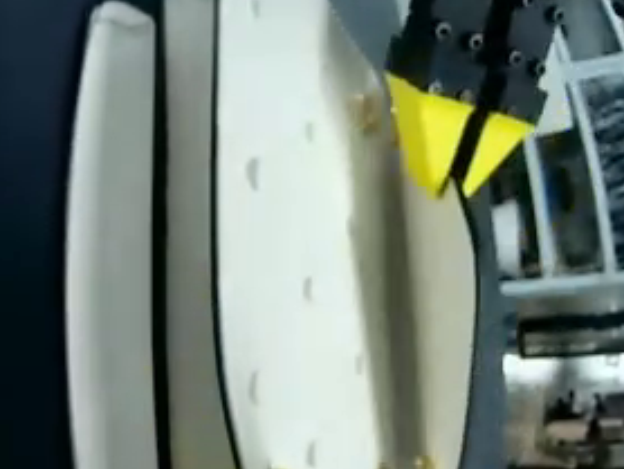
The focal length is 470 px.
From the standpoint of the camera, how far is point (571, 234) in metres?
2.375

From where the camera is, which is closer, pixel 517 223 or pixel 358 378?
pixel 358 378

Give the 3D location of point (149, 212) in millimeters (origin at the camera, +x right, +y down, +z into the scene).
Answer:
(-50, -8, 142)

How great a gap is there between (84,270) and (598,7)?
3502 millimetres

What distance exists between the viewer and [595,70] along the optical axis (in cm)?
227.5

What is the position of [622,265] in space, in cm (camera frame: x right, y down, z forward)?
(160.1, 10.4, 206.2)

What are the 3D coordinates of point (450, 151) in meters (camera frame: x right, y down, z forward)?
(0.048, -0.029, 0.158)

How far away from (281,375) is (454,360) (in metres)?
0.077

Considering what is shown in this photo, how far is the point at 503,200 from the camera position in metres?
2.590

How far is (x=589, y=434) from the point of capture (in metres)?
3.042

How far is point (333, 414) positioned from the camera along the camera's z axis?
139mm

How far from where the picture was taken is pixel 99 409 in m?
0.116

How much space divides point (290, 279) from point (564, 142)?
112.16 inches

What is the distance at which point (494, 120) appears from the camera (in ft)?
0.512

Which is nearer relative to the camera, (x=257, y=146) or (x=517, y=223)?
(x=257, y=146)

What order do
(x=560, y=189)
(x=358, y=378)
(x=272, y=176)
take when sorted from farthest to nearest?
(x=560, y=189), (x=358, y=378), (x=272, y=176)

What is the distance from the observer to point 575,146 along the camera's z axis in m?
2.419

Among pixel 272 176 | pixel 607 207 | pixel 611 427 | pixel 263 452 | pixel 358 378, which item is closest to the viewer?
pixel 263 452

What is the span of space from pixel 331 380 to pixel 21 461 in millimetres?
92

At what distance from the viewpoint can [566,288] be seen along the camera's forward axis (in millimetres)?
2084

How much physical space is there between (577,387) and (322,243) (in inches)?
151.31

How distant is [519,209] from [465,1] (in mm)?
2613
